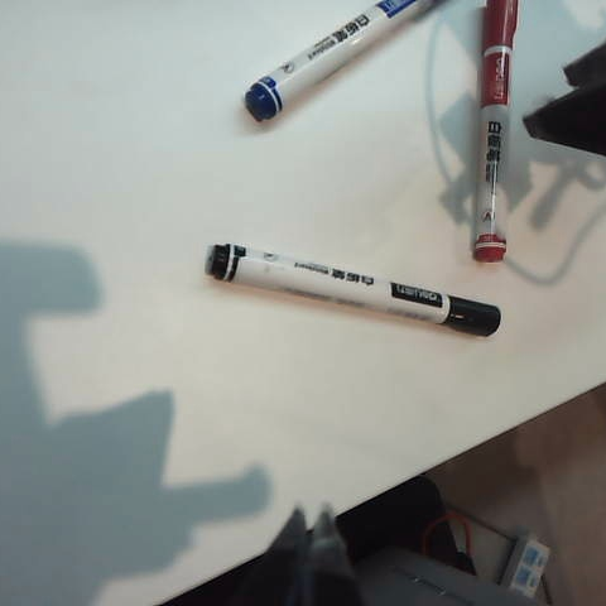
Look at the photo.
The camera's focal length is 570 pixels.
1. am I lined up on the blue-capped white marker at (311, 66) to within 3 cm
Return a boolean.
False
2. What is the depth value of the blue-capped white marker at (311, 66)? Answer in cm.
26 cm.
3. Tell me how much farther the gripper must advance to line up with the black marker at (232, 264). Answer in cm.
15 cm.
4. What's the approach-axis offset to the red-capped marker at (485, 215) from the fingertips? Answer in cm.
22 cm.
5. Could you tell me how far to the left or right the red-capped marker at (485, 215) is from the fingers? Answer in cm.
7 cm right.
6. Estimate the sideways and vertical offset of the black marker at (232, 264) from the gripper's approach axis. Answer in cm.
5 cm left; 2 cm down.
